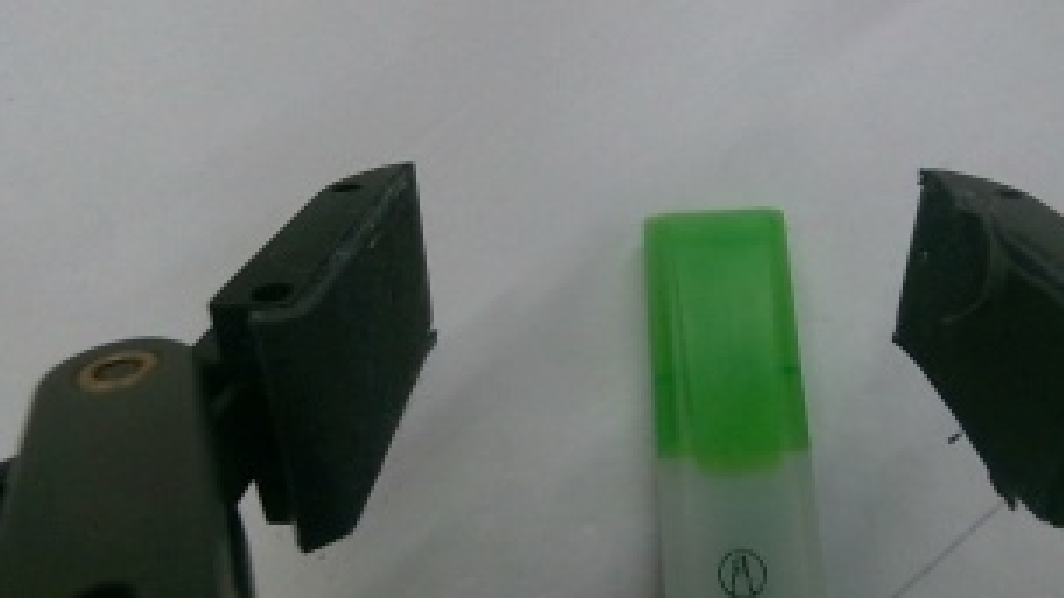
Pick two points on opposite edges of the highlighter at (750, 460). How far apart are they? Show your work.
Actual size ≈ 2.3 cm
Endpoints: (654, 466), (808, 457)
Size in pixels = √((808 − 654)² + (466 − 457)²) = 154 px
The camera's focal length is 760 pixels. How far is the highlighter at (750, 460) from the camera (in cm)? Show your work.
Depth = focal length × actual size / size in pixels = 760 × 2.3 / 154 = 11.4 cm
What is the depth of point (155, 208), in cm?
13.8
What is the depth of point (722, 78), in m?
0.141
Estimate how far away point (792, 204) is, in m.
0.136
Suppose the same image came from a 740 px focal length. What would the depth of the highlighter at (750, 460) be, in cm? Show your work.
Depth = focal length × actual size / size in pixels = 740 × 2.3 / 154 = 11.1 cm
